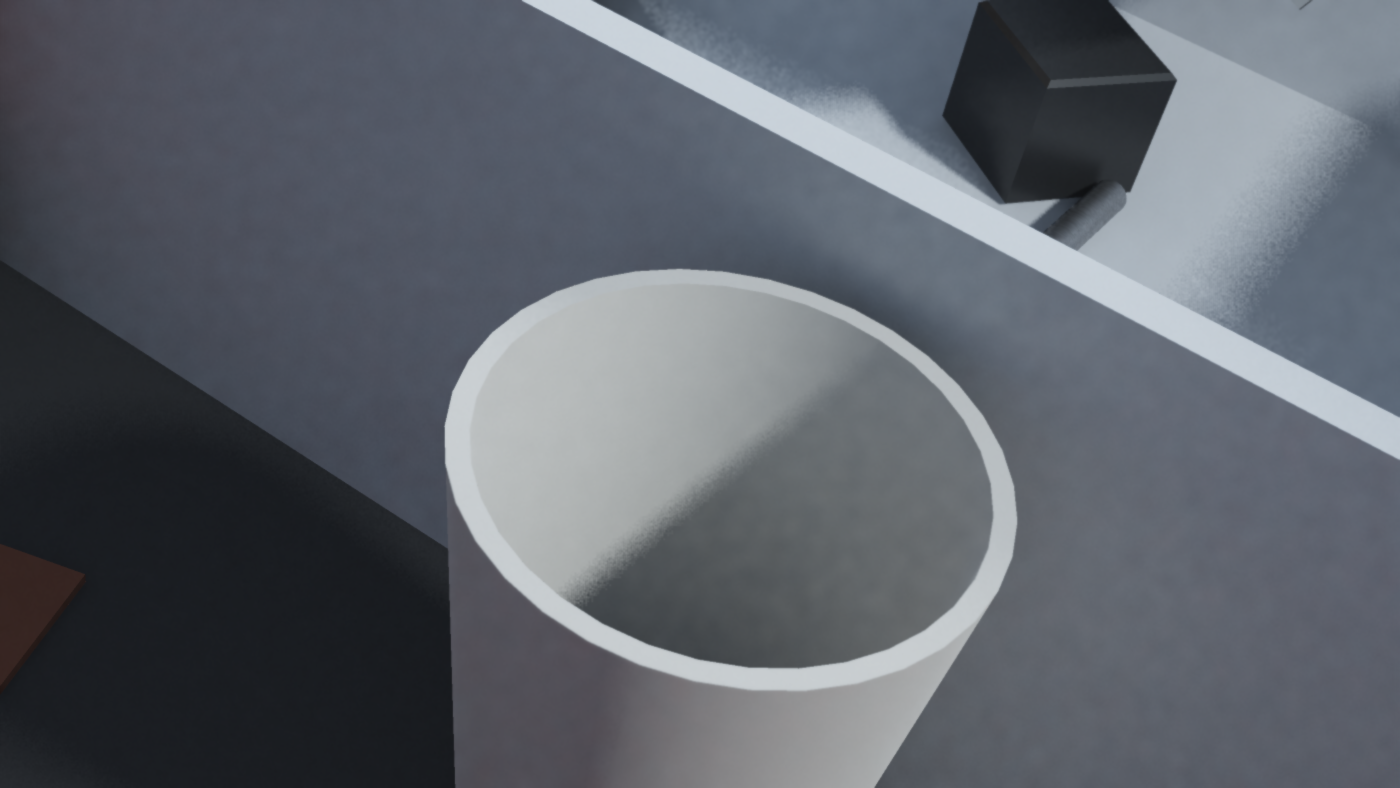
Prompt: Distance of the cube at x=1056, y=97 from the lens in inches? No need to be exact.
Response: 17 inches.

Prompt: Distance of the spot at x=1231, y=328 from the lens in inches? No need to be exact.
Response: 17 inches.

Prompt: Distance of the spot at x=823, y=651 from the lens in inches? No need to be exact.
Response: 11 inches.

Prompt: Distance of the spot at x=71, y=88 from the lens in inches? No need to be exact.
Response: 13 inches.

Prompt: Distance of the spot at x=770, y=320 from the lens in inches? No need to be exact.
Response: 10 inches.

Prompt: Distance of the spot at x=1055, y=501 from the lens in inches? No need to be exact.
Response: 10 inches.

